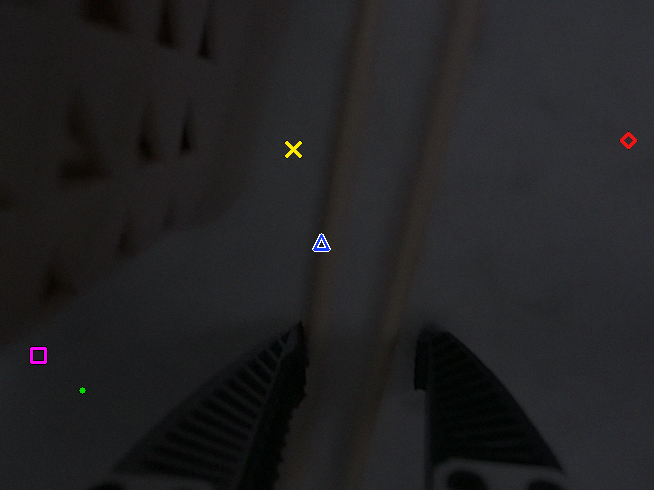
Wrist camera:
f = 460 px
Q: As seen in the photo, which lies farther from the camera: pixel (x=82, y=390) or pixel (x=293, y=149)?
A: pixel (x=82, y=390)
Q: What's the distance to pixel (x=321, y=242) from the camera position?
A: roughly 0.114 m
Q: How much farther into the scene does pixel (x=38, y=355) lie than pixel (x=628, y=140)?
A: roughly 0.025 m
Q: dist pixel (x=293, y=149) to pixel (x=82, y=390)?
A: roughly 0.092 m
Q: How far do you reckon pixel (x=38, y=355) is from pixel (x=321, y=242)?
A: roughly 0.085 m
